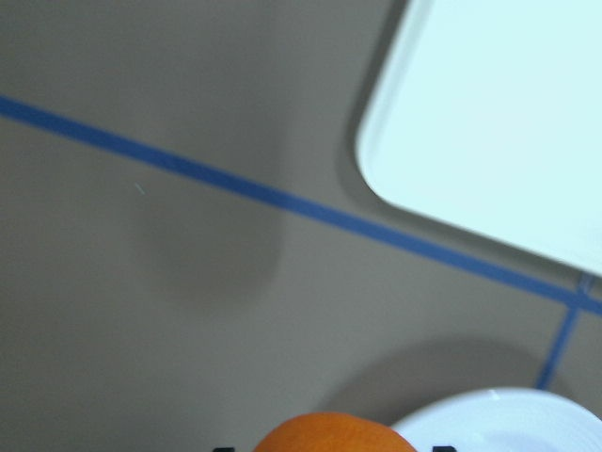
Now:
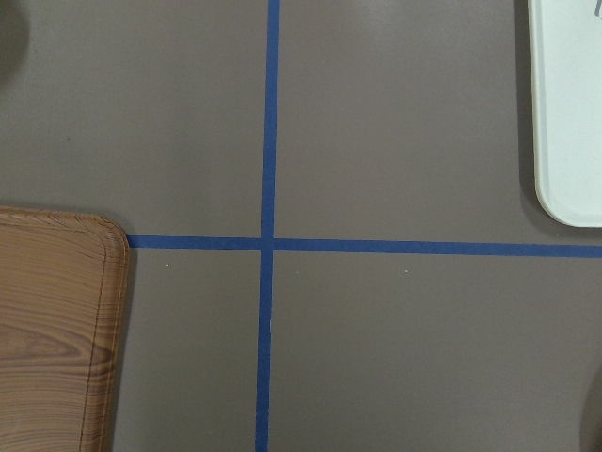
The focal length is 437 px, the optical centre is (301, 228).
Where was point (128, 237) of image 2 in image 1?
out of view
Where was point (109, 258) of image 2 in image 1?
out of view
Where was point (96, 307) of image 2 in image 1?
out of view
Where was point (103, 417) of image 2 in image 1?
out of view
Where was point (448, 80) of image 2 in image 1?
out of view
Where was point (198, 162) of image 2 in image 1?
out of view
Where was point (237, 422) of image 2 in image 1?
out of view
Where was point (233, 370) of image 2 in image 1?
out of view
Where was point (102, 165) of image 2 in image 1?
out of view
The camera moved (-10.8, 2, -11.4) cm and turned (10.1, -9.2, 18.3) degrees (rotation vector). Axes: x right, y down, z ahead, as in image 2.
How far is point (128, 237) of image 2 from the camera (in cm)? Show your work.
Match in image 1: out of view, so can't triangulate
Estimated depth ≈ 35.1 cm
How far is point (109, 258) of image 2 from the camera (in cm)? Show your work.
Match in image 1: out of view, so can't triangulate
Estimated depth ≈ 33.9 cm
